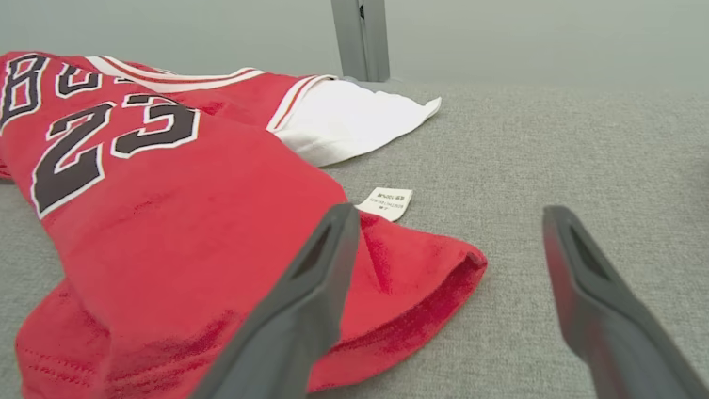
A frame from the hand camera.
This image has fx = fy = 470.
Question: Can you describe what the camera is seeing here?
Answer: A red garment with white trim and dark lettering and numbers lies on a grey, fabric-like surface. Two dark gripper fingers reach in from the bottom of the view, and a pale grey wall or panel with a metallic strip is behind.

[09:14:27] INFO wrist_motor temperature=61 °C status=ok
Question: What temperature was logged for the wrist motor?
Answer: The wrist motor temperature was logged as 61 °C.

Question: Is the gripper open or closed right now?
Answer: It is open.

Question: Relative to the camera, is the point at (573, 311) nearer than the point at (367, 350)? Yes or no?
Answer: Yes.

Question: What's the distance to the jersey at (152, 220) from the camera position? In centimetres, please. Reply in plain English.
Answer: The jersey at (152, 220) lies at roughly 22.1cm from the camera.

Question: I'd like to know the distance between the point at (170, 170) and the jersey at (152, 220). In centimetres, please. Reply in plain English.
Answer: As the crow flies, the point at (170, 170) to the jersey at (152, 220) is 2.9cm.

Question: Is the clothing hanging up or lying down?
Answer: It is lying down on the grey surface.

